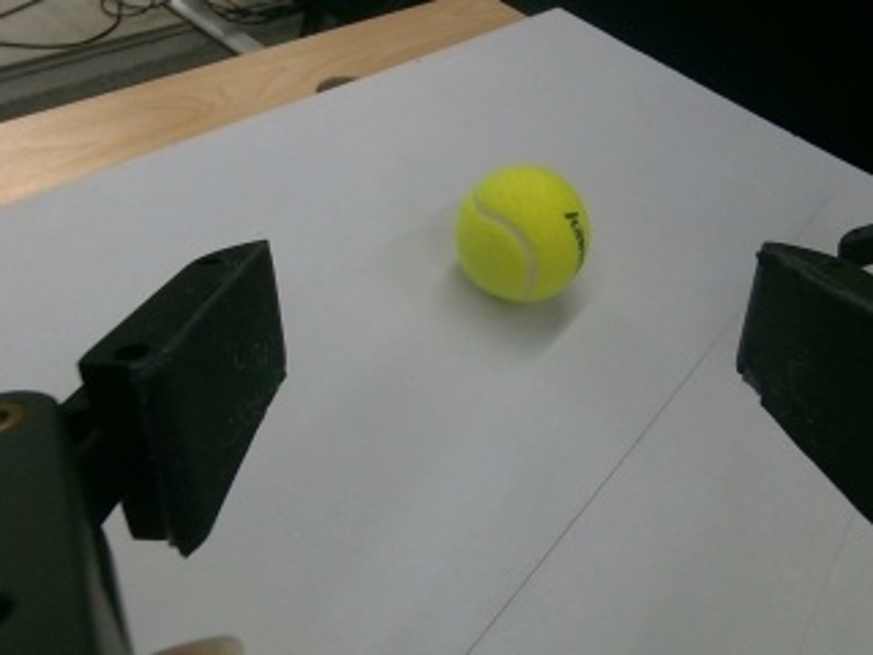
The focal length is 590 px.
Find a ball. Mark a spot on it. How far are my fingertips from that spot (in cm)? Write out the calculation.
Where the fingertips would meet: pixel (500, 302), depth ~ 10.8 cm
Ball: pixel (522, 230), depth ~ 26.5 cm
Ahead = object depth - fingertip depth = 26.5 - 10.8 = 15.7 cm
Right of the fingertips ~ 1.7 cm
Down from the fingertips ~ -3.9 cm
Total distance = sqrt(ahead**2 + right**2 + down**2) = sqrt(15.7**2 + 1.7**2 + (-3.9)**2) = 16.3 cm
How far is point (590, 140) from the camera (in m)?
0.428
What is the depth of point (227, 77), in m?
0.438
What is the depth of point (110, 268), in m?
0.277
